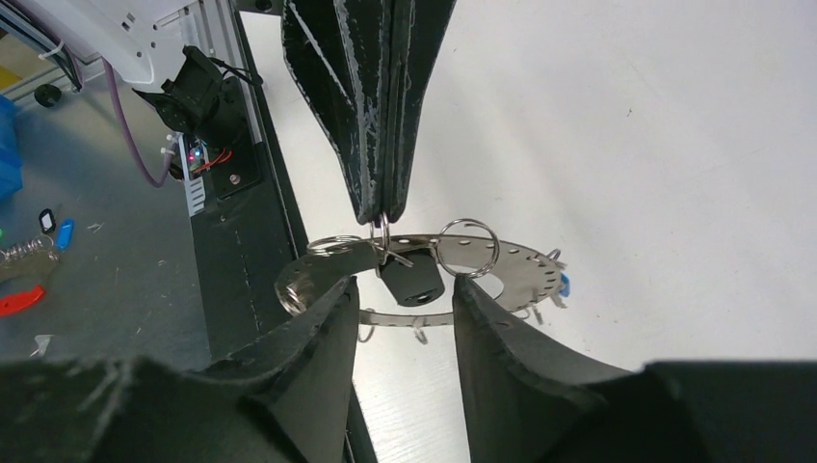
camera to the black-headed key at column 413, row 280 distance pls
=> 15.9 centimeters
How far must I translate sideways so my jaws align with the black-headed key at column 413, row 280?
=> right by 0.3 centimeters
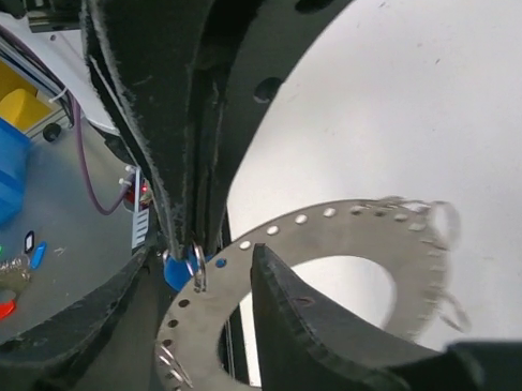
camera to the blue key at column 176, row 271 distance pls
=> 17.9 centimeters
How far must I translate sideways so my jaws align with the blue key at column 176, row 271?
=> left by 1.1 centimeters
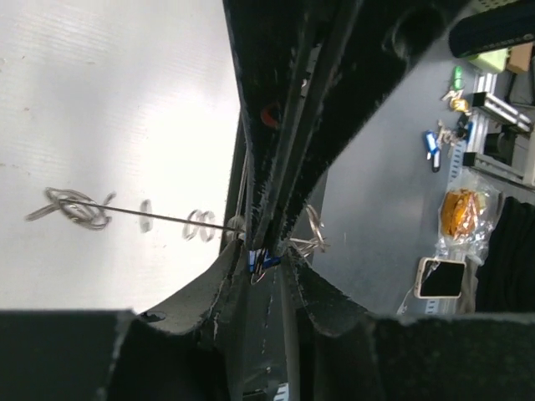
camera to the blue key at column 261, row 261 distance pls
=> 12.1 centimeters
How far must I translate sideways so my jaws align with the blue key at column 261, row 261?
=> left by 0.1 centimeters
